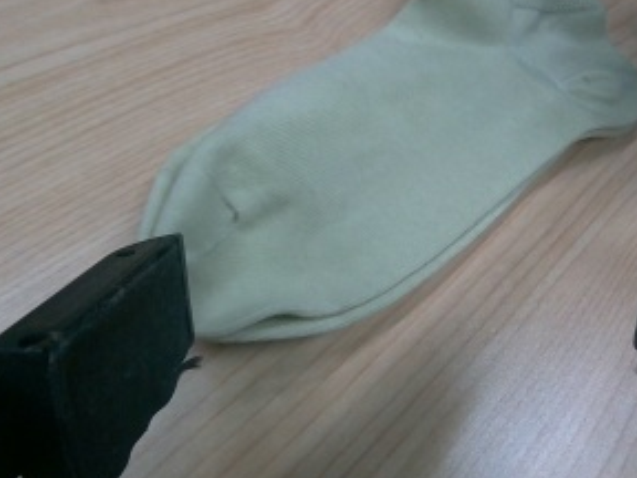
the spot at pixel (85,359) distance from viewpoint: 6.5cm
the spot at pixel (215,54) depth from viewpoint: 17.0cm
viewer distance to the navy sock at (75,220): can't see any navy sock
